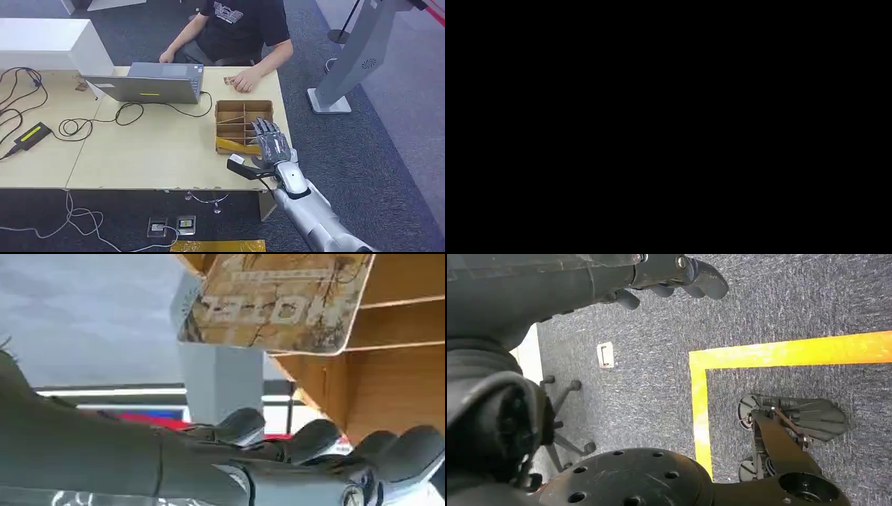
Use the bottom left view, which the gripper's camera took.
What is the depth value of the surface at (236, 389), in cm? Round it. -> 132 centimeters.
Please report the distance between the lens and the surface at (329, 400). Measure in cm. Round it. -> 25 centimeters.
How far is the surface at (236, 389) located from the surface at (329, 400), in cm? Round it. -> 108 centimeters.
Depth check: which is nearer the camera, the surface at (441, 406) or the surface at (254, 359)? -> The surface at (441, 406).
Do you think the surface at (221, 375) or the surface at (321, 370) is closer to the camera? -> The surface at (321, 370).
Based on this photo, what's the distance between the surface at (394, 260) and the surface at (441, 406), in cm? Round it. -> 11 centimeters.
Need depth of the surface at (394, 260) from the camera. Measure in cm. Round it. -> 15 centimeters.
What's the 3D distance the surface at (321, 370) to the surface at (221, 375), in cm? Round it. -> 106 centimeters.
